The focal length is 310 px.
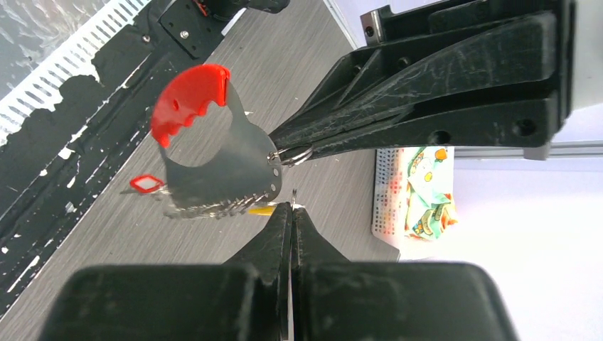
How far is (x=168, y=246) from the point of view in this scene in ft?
1.41

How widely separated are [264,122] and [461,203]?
2.131 ft

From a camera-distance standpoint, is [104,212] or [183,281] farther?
[104,212]

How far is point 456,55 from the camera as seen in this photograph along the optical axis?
0.12m

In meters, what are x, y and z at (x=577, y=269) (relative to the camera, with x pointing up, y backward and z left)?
(-0.200, -0.639, -0.586)

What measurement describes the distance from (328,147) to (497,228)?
0.82 m

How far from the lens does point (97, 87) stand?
36.5 centimetres

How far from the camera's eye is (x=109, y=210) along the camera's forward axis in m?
0.38

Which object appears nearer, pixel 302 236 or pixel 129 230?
pixel 302 236

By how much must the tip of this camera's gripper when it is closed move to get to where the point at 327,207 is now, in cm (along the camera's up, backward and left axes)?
(-5.3, -50.6, -6.6)

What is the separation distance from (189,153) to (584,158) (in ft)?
2.98

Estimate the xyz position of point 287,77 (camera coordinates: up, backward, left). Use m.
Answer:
(0.182, -0.574, 0.019)

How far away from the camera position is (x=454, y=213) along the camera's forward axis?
0.81m

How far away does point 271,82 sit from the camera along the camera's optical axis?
55.0 cm

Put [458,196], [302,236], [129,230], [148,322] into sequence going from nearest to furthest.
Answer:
[148,322] → [302,236] → [129,230] → [458,196]

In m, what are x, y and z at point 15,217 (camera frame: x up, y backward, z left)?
(-0.046, -0.320, 0.297)

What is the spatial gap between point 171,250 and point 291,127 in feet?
1.16

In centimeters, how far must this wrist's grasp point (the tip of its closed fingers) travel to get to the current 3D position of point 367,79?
7.9

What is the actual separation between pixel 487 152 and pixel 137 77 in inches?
35.87

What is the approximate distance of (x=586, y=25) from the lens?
11.4cm

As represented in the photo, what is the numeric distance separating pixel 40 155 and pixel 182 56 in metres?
0.22

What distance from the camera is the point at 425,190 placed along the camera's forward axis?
78.0 centimetres

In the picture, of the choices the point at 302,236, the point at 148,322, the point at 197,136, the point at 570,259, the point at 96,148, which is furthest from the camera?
the point at 570,259

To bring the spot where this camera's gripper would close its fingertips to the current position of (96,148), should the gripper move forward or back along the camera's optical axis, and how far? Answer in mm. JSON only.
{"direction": "forward", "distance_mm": 220}

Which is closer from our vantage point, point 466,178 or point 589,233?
point 589,233

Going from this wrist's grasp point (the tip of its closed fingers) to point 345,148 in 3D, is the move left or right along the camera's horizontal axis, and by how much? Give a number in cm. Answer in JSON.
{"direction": "right", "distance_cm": 2.6}

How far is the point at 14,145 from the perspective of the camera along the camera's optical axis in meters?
0.32
